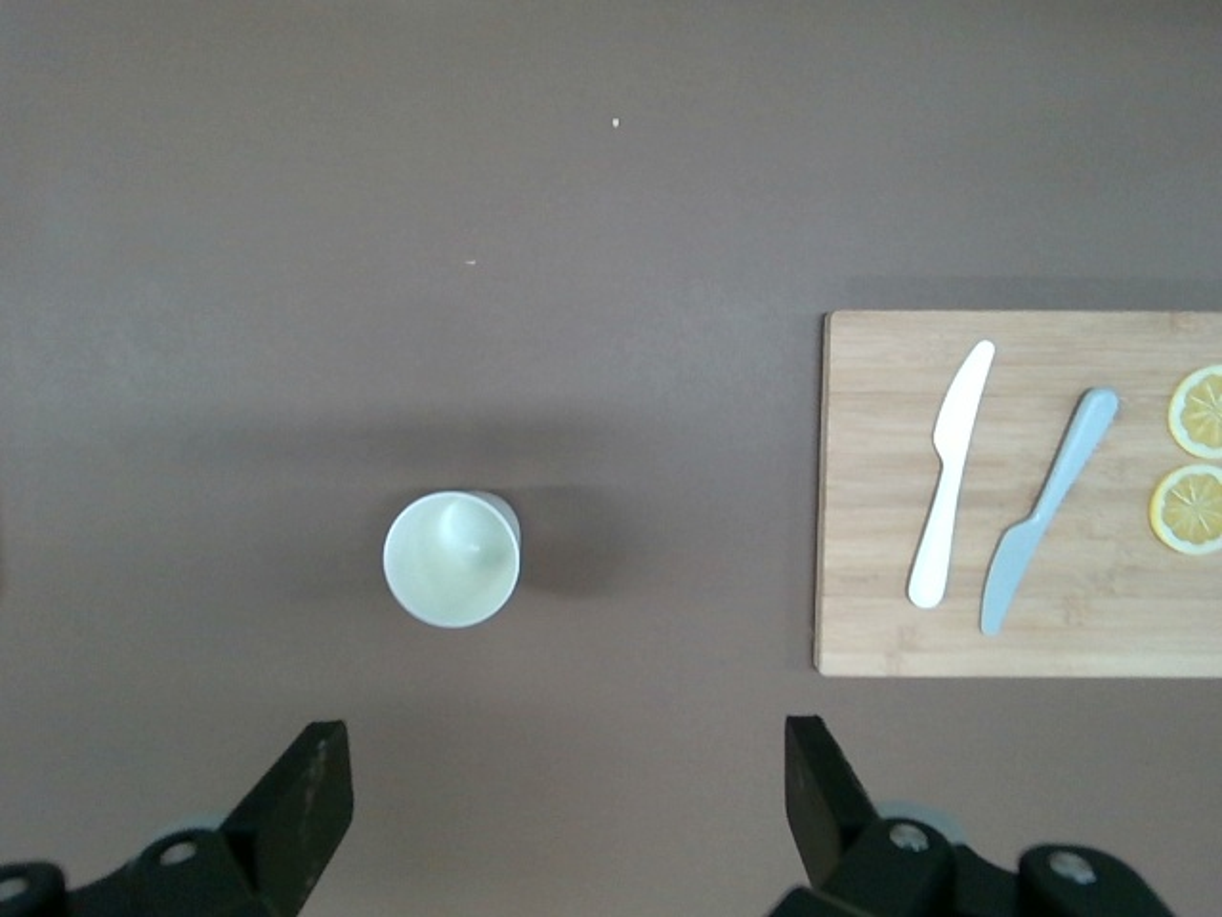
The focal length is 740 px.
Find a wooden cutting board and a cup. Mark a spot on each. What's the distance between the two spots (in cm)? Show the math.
Wooden cutting board: pixel (1110, 602), depth ≈ 47.7 cm
Cup: pixel (451, 554), depth ≈ 48.8 cm
Difference across the image ≈ 43.2 cm
Depth difference = 48.8 - 47.7 = 1.1 cm
Distance = √(difference across the image² + depth difference²) = √(43.2² + 1.1²) = 43.2 cm
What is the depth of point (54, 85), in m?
0.46
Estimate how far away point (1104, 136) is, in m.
0.46
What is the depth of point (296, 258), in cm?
47.4
